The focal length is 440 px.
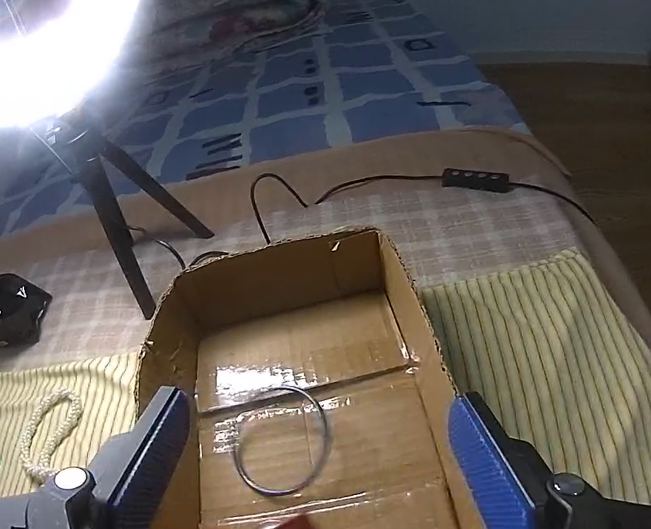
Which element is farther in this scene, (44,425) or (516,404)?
(44,425)

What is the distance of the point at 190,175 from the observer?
0.587 metres

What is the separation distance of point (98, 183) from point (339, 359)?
25.5 cm

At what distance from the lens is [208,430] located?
282 mm

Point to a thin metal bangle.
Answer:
(284, 441)

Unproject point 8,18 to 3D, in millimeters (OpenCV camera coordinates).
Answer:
(-242, -193, 230)

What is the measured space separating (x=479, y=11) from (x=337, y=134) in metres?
1.214

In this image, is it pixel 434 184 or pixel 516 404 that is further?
pixel 434 184

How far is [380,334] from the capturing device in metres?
0.313

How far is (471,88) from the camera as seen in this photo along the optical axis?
2.074ft

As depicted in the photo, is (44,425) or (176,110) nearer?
(44,425)

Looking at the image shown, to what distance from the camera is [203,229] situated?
45.5 cm

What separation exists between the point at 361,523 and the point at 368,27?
1.080 meters

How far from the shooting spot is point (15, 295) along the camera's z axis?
1.233ft

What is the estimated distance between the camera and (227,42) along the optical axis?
965 millimetres

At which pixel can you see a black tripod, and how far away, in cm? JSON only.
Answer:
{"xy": [119, 224], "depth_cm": 36.3}

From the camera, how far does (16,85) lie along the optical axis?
0.265 meters

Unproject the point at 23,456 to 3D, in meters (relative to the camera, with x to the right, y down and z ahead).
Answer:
(-0.263, 0.166, 0.286)

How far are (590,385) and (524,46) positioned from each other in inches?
64.29

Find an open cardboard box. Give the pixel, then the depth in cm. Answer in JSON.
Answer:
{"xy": [424, 344], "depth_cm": 25.4}
